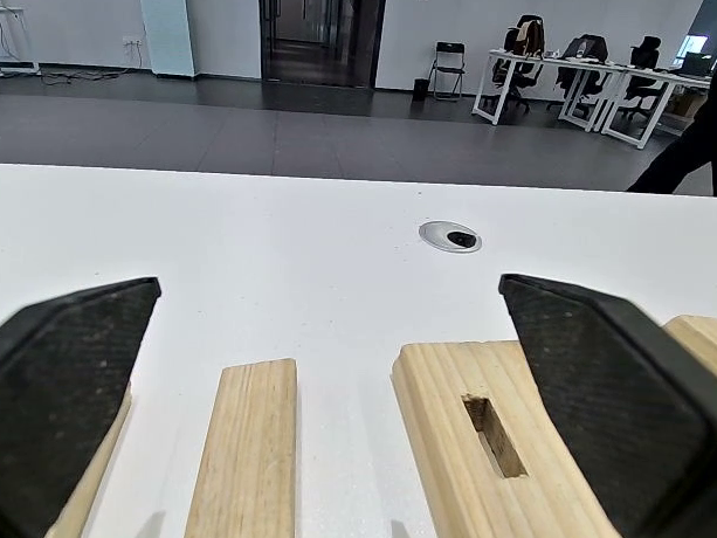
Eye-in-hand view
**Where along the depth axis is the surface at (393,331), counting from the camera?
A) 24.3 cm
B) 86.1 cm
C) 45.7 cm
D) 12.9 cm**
A

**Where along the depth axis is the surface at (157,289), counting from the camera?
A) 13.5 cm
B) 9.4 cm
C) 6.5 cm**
B

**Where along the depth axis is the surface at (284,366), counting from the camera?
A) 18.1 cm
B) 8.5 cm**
A

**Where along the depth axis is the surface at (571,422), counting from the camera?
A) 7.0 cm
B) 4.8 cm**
A

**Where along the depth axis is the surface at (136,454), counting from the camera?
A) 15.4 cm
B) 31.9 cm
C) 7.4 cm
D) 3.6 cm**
A

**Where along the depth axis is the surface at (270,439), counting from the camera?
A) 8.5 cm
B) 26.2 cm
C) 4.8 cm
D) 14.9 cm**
D

